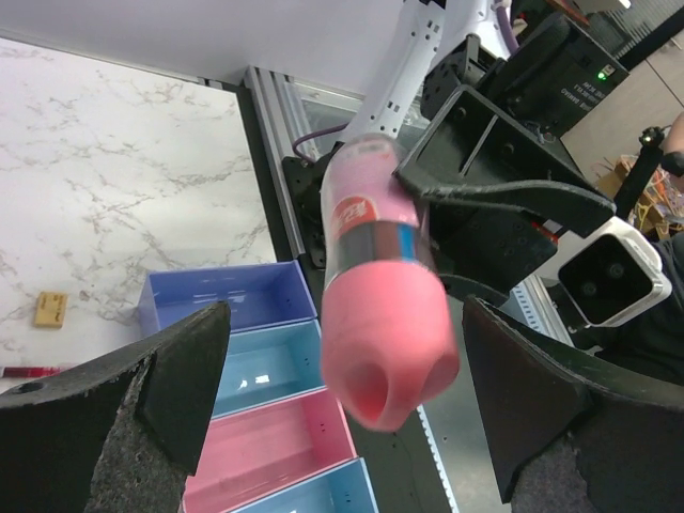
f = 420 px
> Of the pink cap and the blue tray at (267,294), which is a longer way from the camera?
blue tray
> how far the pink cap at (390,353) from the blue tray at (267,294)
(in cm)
43.9
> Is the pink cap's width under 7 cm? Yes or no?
Yes.
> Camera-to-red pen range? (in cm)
35.7
